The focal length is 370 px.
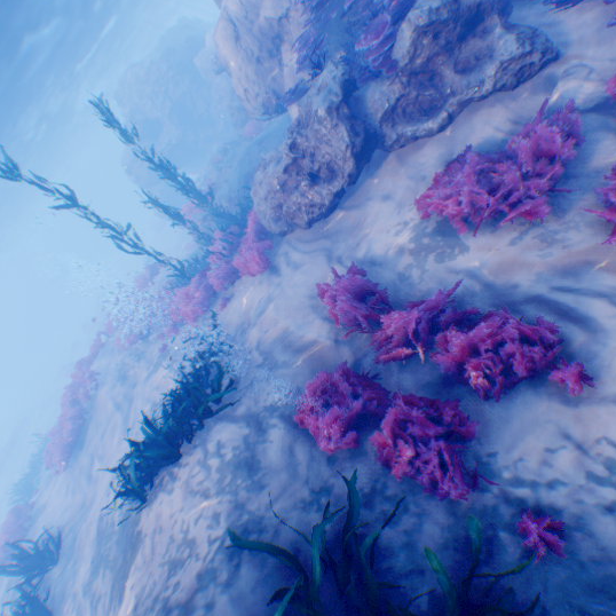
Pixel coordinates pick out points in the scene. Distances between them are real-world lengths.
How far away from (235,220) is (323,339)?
24.4ft

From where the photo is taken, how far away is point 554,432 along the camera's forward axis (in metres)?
3.78

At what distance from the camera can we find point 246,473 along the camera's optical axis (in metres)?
5.51

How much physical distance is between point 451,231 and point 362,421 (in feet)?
11.4

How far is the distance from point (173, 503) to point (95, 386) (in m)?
11.5

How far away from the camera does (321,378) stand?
556 centimetres

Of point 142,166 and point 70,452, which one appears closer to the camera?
point 70,452

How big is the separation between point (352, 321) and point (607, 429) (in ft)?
12.2

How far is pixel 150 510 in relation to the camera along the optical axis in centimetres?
646

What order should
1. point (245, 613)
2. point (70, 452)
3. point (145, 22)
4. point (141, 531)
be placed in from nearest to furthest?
point (245, 613) → point (141, 531) → point (70, 452) → point (145, 22)

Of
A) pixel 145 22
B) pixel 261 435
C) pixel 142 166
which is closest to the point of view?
pixel 261 435

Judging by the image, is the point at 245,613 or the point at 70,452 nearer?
the point at 245,613

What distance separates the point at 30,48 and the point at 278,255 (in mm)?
19661

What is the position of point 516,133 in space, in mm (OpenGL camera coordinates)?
(3322, 2783, -5658)

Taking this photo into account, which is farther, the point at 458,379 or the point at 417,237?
the point at 417,237

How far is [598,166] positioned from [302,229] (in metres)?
6.15

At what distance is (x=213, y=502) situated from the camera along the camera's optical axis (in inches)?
215

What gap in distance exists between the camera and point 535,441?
3.83m

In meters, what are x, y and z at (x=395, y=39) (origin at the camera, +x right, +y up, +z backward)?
(1.69, 5.20, -6.80)

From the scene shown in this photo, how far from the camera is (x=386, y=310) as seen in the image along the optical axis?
6108 mm

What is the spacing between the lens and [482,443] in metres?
4.14

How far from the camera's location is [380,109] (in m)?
7.57

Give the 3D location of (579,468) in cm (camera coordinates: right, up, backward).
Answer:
(251, -148, -345)
